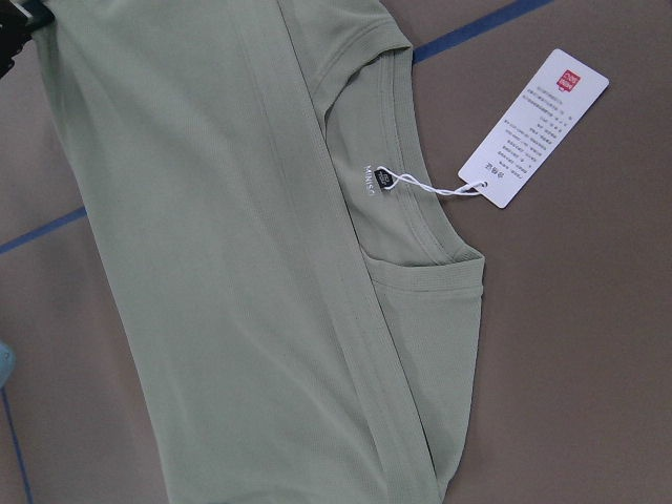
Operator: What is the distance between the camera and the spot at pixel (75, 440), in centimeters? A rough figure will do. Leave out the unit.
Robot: 55
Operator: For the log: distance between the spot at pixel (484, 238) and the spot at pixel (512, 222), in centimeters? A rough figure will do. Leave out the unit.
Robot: 2
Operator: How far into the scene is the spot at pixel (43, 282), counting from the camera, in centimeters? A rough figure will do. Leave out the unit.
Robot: 55
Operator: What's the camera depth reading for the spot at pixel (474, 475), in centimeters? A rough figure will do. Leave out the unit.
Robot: 35
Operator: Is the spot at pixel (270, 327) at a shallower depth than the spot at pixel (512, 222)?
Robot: No
